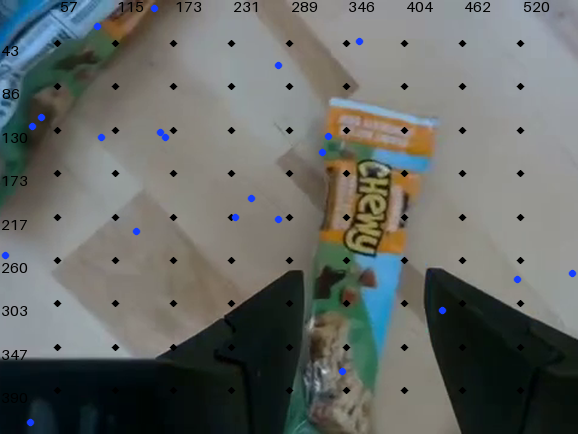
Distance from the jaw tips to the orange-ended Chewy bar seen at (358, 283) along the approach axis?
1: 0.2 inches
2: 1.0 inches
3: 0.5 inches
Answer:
2
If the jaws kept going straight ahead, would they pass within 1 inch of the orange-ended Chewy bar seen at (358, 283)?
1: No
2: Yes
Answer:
2
